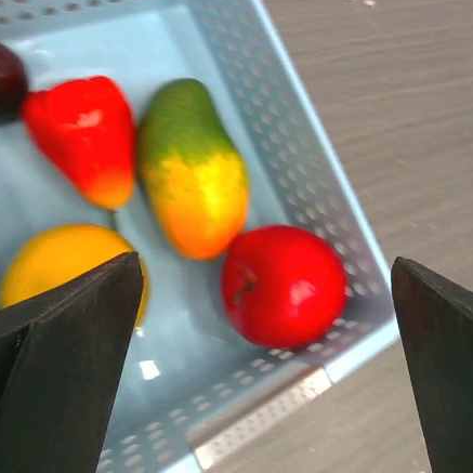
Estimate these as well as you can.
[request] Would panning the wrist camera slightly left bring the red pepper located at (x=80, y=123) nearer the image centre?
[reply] yes
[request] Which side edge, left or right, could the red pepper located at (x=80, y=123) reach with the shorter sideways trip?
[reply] left
